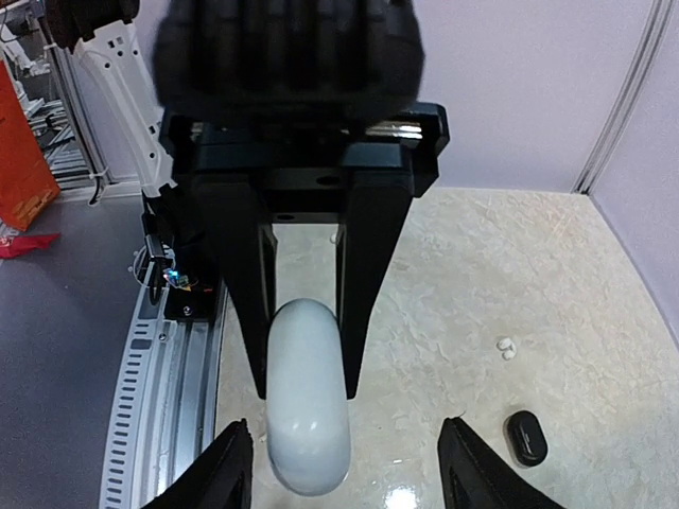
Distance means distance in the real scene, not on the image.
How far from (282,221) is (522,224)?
53.8cm

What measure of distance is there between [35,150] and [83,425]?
500 mm

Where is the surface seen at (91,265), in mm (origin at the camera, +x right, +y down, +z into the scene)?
(-385, 20, 468)

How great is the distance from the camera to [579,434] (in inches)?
13.25

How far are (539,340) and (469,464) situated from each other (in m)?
0.44

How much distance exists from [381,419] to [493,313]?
212mm

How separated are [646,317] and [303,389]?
0.64 m

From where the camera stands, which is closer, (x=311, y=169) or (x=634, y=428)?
(x=311, y=169)

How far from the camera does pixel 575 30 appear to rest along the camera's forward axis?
0.44 metres

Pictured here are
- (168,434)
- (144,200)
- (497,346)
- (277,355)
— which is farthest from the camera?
(497,346)

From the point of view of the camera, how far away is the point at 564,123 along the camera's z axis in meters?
0.59

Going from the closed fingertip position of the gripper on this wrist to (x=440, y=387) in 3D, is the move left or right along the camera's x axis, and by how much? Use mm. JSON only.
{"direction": "right", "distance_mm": 113}

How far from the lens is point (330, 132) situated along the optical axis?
11.0cm

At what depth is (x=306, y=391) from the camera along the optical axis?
0.10 m

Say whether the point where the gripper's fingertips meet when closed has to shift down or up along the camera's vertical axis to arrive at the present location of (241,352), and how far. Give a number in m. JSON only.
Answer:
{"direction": "down", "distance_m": 0.063}

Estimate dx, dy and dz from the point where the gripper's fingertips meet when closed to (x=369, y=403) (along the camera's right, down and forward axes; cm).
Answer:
(3.0, 11.1, 27.7)

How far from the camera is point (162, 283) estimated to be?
0.45m

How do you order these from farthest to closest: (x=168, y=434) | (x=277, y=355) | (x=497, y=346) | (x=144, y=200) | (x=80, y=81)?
1. (x=80, y=81)
2. (x=497, y=346)
3. (x=144, y=200)
4. (x=168, y=434)
5. (x=277, y=355)

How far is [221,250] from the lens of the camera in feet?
0.36

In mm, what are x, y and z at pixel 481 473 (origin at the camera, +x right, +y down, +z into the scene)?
(29, 46, 62)

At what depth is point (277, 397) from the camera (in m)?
0.10

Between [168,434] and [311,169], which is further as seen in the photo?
[168,434]

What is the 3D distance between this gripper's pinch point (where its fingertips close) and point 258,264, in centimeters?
5.9

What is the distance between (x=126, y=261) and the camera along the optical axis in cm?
47.8

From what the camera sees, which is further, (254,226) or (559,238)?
(559,238)

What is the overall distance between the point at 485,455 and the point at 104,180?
2.406ft

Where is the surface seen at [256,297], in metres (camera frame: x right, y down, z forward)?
(-0.027, 0.014, 0.113)
